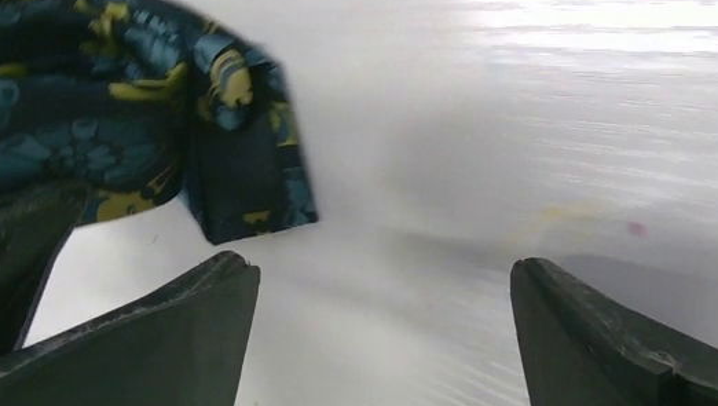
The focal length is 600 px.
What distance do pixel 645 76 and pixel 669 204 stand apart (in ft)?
0.101

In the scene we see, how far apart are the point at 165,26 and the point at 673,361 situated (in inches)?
8.02

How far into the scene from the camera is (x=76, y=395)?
6.9 centimetres

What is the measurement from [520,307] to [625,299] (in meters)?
0.029

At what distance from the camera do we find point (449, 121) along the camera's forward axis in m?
0.171

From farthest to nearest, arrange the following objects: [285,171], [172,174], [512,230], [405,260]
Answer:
1. [172,174]
2. [285,171]
3. [405,260]
4. [512,230]

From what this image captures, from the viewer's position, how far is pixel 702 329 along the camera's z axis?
0.136 metres

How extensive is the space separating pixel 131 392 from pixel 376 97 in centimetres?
12.6

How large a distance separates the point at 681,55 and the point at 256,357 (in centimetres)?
19.3

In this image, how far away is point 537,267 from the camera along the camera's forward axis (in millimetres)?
130

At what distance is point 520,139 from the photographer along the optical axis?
0.519 ft

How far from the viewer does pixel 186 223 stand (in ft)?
0.871

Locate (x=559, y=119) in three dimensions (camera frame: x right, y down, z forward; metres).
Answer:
(0.052, -0.022, 0.150)

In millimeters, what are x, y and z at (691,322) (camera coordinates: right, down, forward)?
(80, 29, 138)

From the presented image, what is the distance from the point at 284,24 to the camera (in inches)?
8.14

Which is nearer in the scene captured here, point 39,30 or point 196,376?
point 196,376

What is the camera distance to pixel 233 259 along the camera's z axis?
0.138 meters

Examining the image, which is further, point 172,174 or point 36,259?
point 172,174

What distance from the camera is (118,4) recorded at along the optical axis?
226mm

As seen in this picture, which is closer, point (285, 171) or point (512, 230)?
point (512, 230)

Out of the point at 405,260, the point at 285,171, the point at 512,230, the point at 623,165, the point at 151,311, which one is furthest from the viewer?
the point at 285,171

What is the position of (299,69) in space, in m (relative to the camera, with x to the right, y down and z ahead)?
(-0.020, -0.046, 0.206)

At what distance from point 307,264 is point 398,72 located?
3.18 inches
